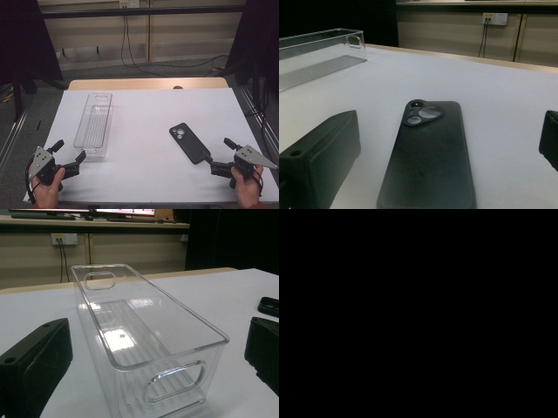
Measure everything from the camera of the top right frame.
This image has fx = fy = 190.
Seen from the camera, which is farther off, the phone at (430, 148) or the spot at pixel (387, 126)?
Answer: The spot at pixel (387, 126) is deeper.
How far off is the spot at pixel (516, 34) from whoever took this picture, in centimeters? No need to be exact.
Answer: 132 cm or so.
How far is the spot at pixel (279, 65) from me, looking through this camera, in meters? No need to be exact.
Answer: It's about 0.35 m away.
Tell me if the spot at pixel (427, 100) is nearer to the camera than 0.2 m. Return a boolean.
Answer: false
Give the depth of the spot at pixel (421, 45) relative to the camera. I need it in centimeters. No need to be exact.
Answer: Roughly 175 cm.
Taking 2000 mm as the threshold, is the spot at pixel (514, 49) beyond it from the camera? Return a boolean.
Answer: false
